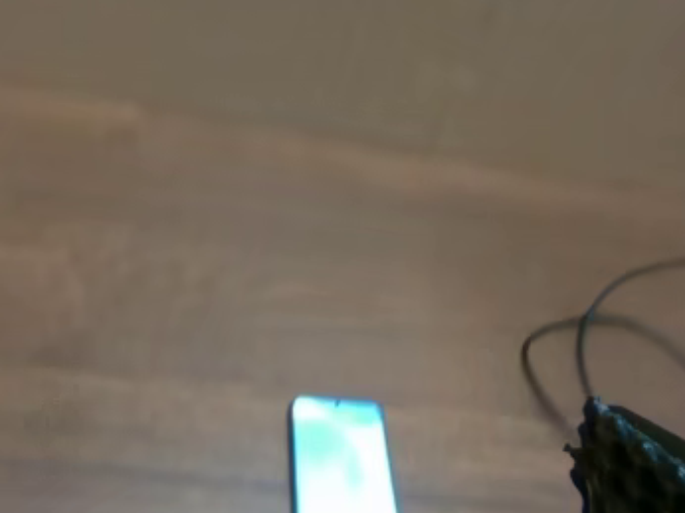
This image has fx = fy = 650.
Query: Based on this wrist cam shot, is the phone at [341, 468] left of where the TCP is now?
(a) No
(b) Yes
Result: a
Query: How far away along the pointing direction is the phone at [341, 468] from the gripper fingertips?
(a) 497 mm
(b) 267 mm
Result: b
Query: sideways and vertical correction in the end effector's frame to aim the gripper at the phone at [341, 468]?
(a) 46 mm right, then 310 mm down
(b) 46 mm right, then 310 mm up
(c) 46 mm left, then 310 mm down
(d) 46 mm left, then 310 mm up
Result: a
